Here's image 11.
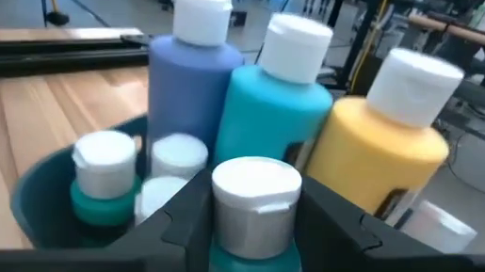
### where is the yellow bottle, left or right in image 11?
right

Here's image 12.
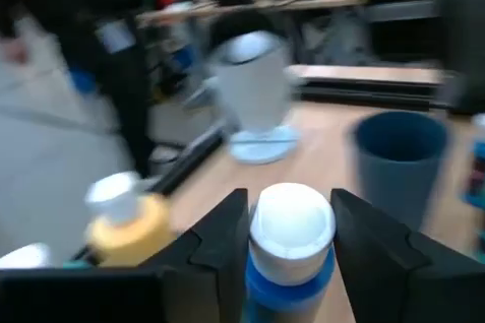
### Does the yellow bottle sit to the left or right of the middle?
left

